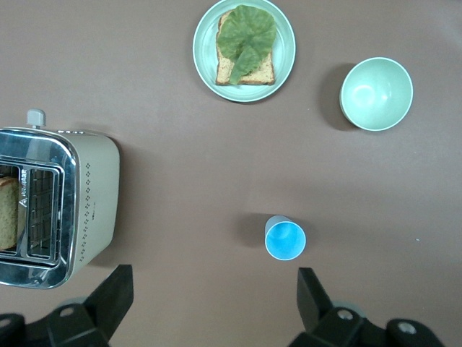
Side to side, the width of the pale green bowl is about 13 centimetres.
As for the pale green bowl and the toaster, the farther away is the pale green bowl.
